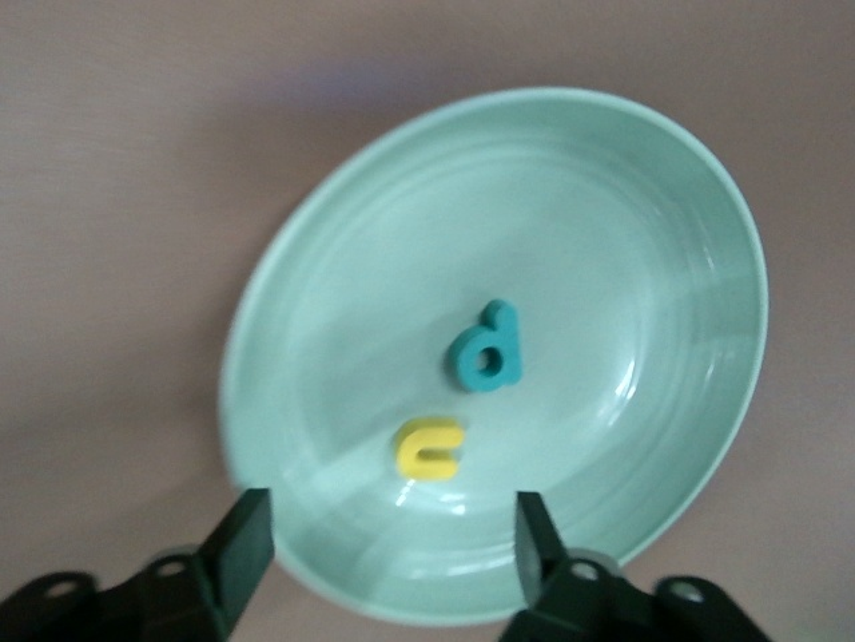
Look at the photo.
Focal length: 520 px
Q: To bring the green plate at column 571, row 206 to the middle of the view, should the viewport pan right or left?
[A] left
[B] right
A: [B]
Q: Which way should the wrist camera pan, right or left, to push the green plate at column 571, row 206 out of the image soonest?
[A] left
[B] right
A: [A]
